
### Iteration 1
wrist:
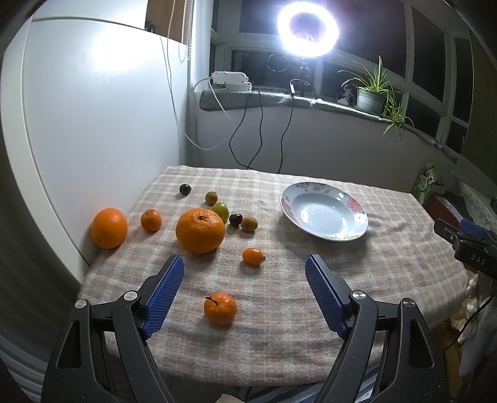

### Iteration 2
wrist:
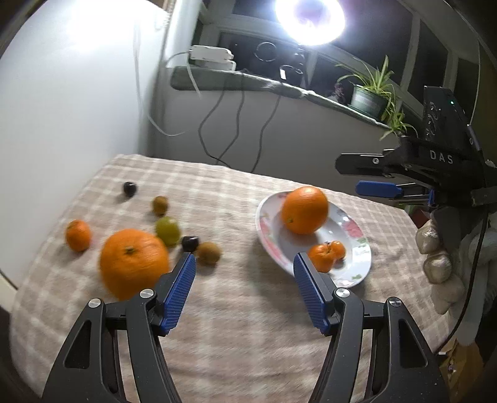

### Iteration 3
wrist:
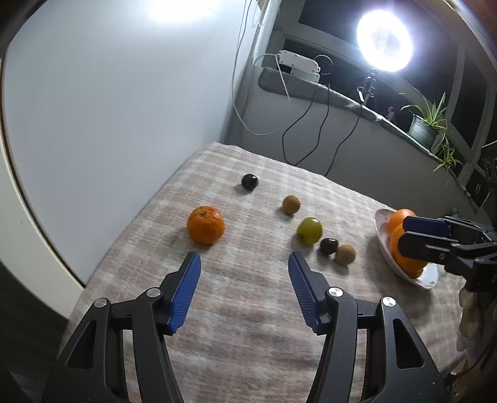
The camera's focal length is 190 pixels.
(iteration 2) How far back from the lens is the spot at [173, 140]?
roughly 59.4 centimeters
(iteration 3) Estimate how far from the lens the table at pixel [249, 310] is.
roughly 14.2 centimeters
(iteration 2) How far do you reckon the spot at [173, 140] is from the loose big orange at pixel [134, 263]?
roughly 56.0 centimeters
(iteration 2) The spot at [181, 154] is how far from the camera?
roughly 62.1 centimeters
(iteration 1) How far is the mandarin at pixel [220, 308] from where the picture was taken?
roughly 18.2 centimeters
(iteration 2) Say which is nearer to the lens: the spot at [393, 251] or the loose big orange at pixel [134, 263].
the loose big orange at pixel [134, 263]
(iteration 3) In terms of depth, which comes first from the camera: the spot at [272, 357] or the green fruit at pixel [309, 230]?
the spot at [272, 357]
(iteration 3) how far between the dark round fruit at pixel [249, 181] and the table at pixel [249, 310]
roughly 17.9 centimeters
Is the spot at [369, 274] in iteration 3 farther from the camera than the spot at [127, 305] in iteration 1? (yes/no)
yes
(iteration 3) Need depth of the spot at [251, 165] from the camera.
roughly 33.9 centimeters
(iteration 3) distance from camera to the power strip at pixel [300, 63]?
roughly 46.2 centimeters
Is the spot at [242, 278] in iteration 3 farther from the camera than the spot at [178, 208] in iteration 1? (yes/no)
no
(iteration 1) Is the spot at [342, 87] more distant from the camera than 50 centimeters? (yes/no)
yes
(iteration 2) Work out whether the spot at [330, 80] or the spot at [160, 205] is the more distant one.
the spot at [330, 80]
